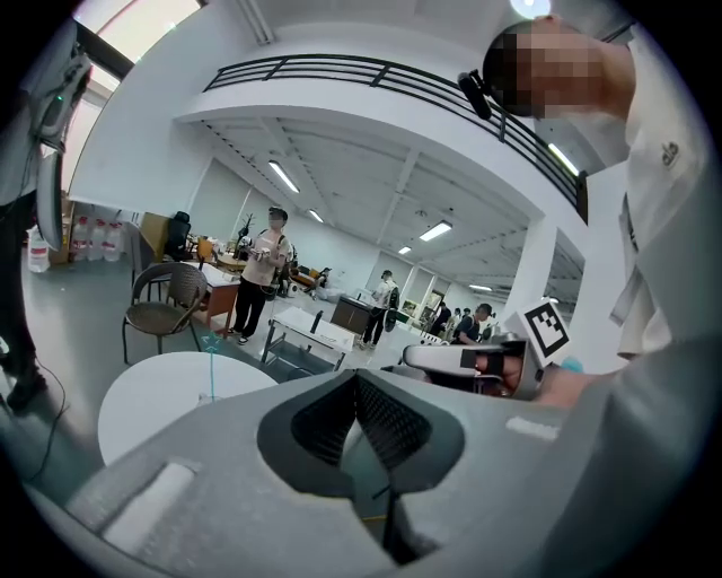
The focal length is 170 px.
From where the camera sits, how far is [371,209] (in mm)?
4007

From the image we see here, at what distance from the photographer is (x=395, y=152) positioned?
1815 millimetres

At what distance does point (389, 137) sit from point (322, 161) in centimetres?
182.8

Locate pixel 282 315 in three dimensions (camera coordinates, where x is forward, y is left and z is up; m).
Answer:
(1.427, 0.658, -0.256)

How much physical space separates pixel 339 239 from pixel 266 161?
288.3 centimetres

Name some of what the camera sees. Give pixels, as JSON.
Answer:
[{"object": "table", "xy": [159, 401]}, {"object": "stick", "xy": [211, 367]}]

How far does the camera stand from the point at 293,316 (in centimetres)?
151.8

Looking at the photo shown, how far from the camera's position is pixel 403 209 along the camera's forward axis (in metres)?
3.28

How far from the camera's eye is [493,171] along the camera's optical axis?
1103 mm

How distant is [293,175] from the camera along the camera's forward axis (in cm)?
351.8

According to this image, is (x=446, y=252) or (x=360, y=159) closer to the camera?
(x=360, y=159)

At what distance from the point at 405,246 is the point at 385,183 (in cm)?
235.7

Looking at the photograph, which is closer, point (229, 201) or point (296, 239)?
point (229, 201)

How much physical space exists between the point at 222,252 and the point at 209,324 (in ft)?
12.31

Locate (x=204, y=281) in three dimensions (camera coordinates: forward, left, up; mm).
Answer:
(921, 1024, 34)

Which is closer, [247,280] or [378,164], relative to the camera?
[247,280]

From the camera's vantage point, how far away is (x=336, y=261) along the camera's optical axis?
5.14 meters

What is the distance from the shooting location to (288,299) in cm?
433.7
